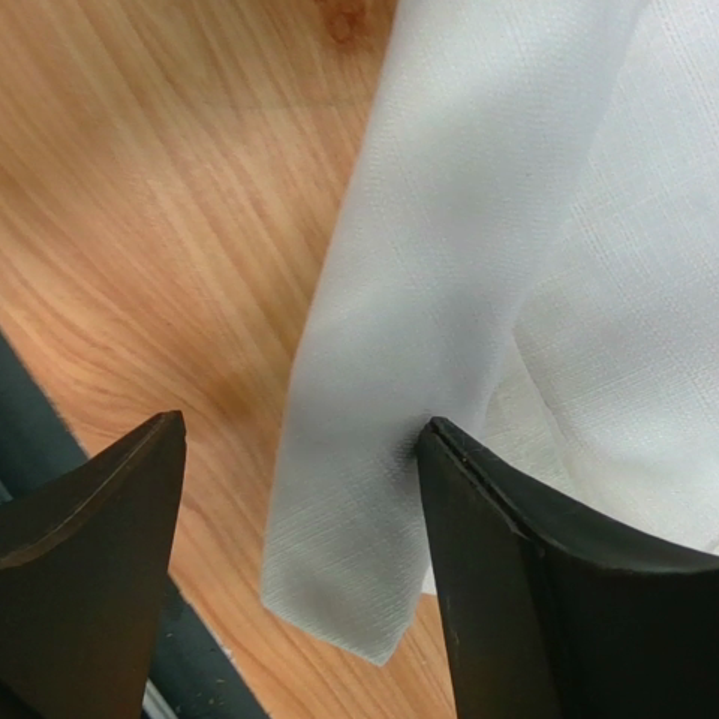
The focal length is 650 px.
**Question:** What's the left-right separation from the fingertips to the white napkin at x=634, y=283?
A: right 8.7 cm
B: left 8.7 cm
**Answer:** A: right 8.7 cm

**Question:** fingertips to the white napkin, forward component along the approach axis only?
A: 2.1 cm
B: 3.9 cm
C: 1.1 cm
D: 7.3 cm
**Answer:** B: 3.9 cm

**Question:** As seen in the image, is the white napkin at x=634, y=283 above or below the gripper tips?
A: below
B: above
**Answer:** B: above

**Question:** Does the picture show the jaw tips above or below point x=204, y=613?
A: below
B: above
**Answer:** B: above

